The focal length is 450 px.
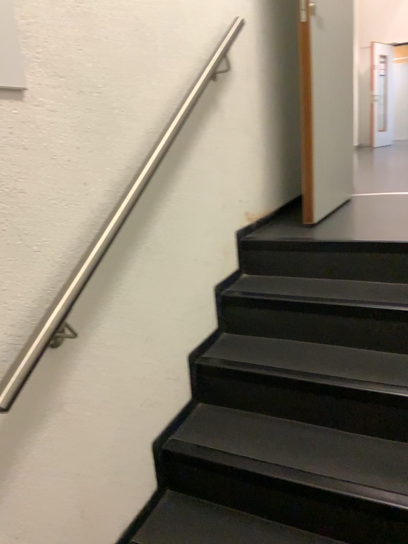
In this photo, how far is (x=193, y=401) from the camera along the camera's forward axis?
5.50 ft

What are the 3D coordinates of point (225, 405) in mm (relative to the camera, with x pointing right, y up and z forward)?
(80, -505, 1642)

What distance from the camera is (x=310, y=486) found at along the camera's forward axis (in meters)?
1.27

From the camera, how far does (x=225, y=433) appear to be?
1510mm

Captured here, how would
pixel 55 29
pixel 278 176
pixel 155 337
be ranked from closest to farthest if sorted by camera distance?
1. pixel 55 29
2. pixel 155 337
3. pixel 278 176

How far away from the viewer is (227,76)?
1851 mm

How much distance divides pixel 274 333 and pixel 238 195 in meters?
0.64

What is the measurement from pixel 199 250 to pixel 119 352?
596mm

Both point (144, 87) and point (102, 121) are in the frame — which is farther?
point (144, 87)

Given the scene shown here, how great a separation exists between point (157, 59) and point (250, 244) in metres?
0.89

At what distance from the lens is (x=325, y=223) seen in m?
2.21

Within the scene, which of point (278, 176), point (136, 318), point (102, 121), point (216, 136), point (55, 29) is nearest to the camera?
point (55, 29)

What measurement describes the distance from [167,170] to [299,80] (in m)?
0.89

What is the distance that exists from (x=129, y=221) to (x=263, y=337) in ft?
2.48

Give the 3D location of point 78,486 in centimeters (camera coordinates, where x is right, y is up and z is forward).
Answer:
(-31, -55, 114)

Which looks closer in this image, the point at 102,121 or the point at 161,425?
the point at 102,121

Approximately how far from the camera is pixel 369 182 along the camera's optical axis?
3695 millimetres

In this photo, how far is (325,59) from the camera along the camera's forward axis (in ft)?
7.92

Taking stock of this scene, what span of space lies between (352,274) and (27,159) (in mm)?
1373

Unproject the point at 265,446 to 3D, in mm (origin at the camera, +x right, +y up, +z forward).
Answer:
(198, -569, 1435)

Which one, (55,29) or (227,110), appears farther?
(227,110)

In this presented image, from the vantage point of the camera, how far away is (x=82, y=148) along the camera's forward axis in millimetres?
1078

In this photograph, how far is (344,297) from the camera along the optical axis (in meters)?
1.71
